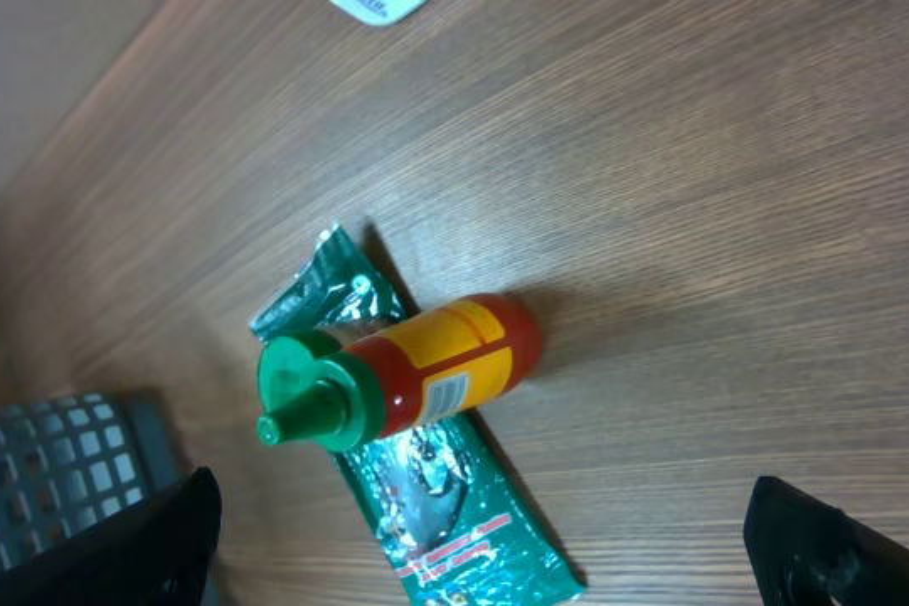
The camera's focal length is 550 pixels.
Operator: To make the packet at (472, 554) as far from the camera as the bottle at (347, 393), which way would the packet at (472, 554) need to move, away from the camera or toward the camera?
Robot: toward the camera
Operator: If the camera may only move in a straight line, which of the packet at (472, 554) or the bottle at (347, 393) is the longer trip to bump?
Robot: the packet
